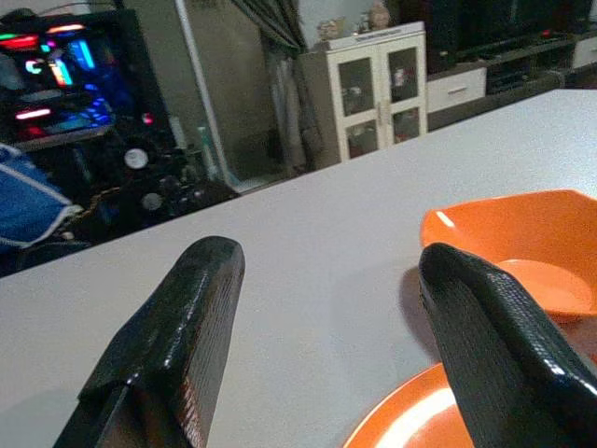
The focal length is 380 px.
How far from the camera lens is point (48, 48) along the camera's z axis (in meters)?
0.974

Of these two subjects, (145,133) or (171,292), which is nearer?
(171,292)

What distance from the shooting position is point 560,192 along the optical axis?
363mm

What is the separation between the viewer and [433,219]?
14.73 inches

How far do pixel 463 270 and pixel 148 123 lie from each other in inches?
44.54

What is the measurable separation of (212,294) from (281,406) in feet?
0.709

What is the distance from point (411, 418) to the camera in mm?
225

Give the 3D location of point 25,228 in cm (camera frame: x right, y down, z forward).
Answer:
(-47.8, 0.9, 65.6)

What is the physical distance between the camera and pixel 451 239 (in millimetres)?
374

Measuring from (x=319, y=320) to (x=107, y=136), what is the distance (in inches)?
31.06

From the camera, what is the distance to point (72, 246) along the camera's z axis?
703 millimetres

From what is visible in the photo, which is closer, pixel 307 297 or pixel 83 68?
pixel 307 297

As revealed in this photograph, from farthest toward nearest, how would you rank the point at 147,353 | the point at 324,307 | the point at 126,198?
the point at 126,198 > the point at 324,307 > the point at 147,353

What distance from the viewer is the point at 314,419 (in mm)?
244

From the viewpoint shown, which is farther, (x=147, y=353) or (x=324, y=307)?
(x=324, y=307)

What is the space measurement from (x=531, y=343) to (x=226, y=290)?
5.8cm

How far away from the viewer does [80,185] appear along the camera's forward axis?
2.966ft

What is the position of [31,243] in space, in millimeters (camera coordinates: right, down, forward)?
(-473, 35, 662)

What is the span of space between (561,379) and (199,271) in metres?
0.065

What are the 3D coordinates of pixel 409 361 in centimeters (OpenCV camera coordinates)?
(7.7, 9.9, 27.2)

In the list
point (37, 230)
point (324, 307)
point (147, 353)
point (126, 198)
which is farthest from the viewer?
point (126, 198)

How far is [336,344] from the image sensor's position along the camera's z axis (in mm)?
303

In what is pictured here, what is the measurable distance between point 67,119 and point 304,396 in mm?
1067
